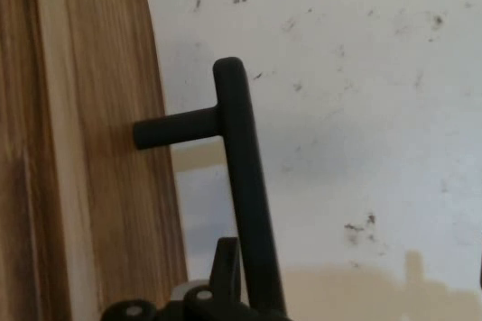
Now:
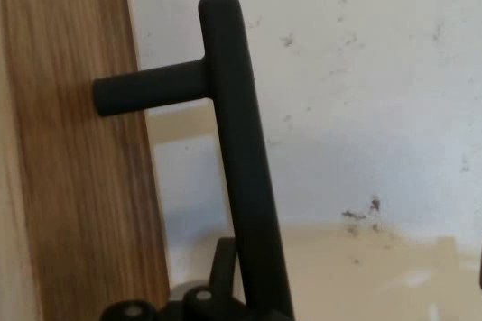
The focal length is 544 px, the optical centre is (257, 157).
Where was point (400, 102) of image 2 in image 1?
[389, 136]
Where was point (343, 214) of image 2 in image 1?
[345, 226]
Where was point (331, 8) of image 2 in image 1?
[333, 61]
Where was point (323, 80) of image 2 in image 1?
[327, 119]
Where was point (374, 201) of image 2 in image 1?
[370, 216]
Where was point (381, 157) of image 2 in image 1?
[375, 180]
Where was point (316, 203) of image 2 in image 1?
[322, 219]
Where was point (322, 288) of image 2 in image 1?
[328, 289]
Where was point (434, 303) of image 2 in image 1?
[421, 301]
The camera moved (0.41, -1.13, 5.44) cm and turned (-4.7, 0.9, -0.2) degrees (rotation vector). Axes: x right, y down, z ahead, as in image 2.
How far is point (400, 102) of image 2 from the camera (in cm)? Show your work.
In image 1: (389, 136)
Lens distortion: small
With the camera's turn undone = (389, 136) rotated by (4.7, -0.9, 0.2) degrees = (381, 92)
Disparity in x = 381 - 400 = -19 px
Pixels from centre = 381 - 257 = 124 px
Depth = (focal length · move right - pixels from centre · move ahead) / disparity = (544 · 0.41 - 124 · 5.44) / (-19) = (223.04 - 674.56) / (-19) = -451.52 / (-19) = 23.8 cm
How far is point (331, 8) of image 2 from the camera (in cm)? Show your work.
In image 1: (333, 61)
Lens distortion: small
With the camera's turn undone = (333, 61) rotated by (4.7, -0.9, 0.2) degrees = (326, 15)
Disparity in y = 15 - 8 = 7 px, too small to triangulate
Depth by eye ≈ 25.2 cm
